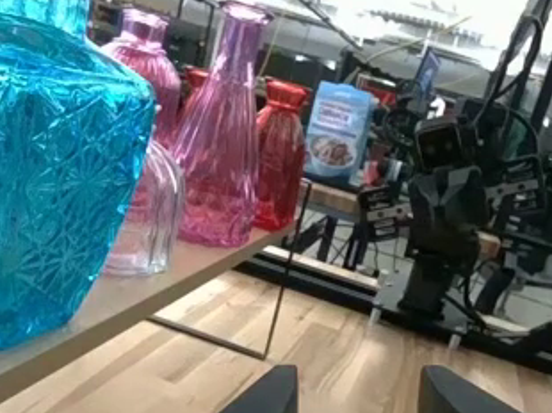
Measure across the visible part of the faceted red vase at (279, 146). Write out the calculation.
Actual span ≈ 11.1 cm
Endpoints: (273, 230), (284, 83)
Span in the image = √((284 − 273)² + (230 − 83)²) = 147 px
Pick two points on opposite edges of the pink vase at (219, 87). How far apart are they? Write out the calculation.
Actual span ≈ 14.9 cm
Endpoints: (210, 244), (225, 2)
Span in the image = √((225 − 210)² + (244 − 2)²) = 242 px
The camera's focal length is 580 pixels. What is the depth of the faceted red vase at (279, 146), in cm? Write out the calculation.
Distance = focal length × actual span ÷ span in the image = 580 × 11.1 ÷ 147 = 43.8 cm
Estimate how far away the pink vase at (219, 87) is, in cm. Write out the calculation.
Distance = focal length × actual span ÷ span in the image = 580 × 14.9 ÷ 242 = 35.7 cm
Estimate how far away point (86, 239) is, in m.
0.20
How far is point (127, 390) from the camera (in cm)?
45.5
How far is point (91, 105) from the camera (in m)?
0.17
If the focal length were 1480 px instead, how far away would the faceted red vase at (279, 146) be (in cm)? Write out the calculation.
Distance = focal length × actual span ÷ span in the image = 1480 × 11.1 ÷ 147 = 111.8 cm
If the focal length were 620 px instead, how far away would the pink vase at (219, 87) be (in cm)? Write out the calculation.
Distance = focal length × actual span ÷ span in the image = 620 × 14.9 ÷ 242 = 38.2 cm
